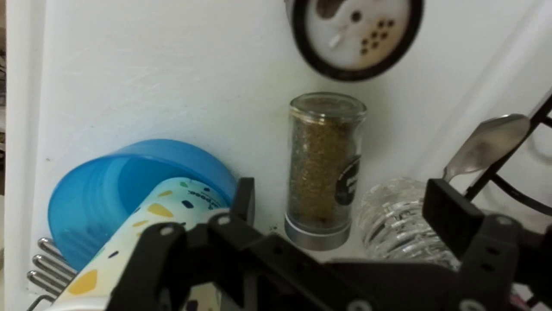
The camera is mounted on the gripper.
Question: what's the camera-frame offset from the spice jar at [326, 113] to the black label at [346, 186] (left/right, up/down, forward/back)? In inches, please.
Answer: 0.5 inches to the right, then 1.4 inches down, then 0.6 inches forward

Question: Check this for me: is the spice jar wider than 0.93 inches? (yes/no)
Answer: yes

